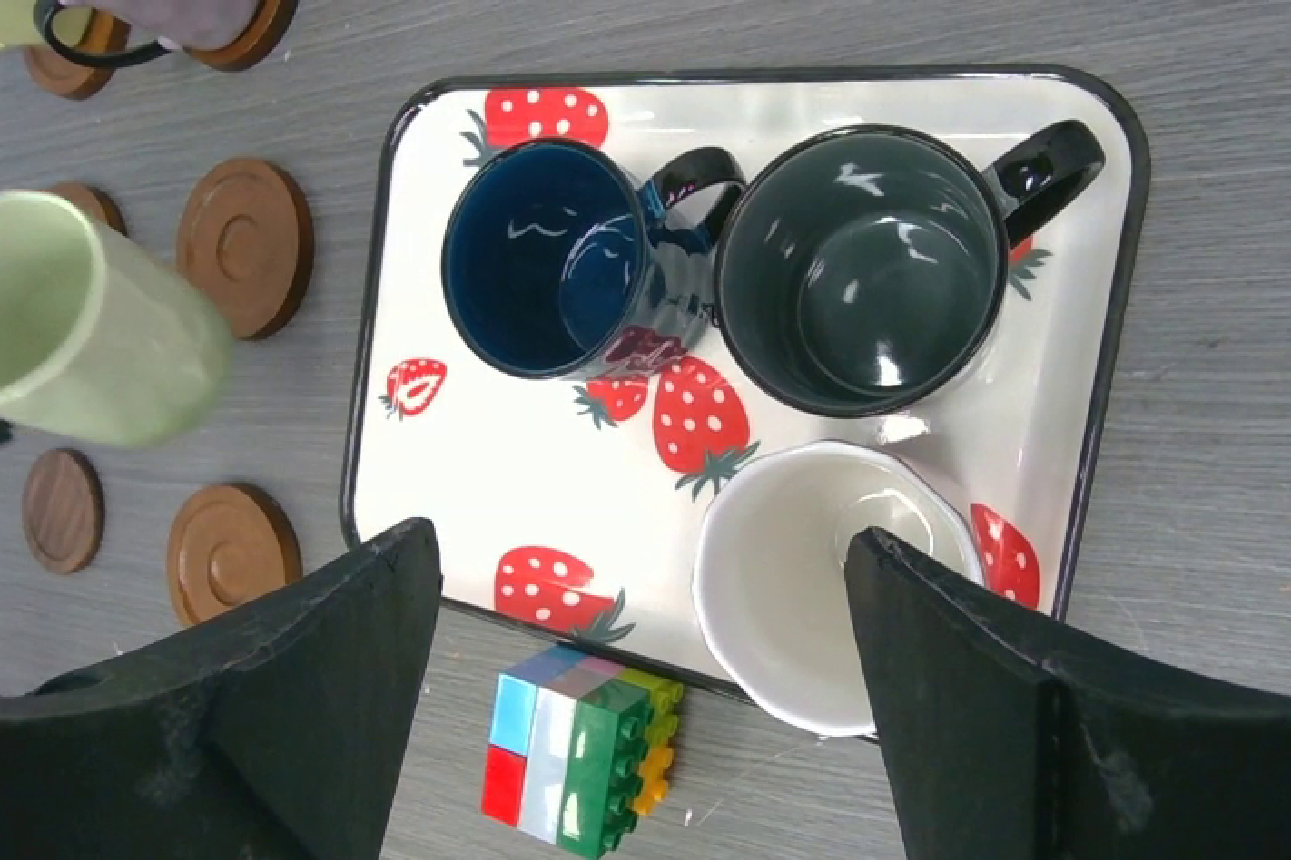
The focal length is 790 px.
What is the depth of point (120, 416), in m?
0.329
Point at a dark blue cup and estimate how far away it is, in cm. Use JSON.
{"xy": [578, 307], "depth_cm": 36.8}
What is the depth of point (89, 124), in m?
0.547
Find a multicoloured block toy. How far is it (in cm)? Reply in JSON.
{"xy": [583, 724], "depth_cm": 31.6}
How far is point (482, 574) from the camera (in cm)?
40.6
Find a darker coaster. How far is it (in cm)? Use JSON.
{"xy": [246, 222], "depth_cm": 47.4}
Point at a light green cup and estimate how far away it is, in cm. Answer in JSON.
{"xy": [124, 372], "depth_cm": 31.4}
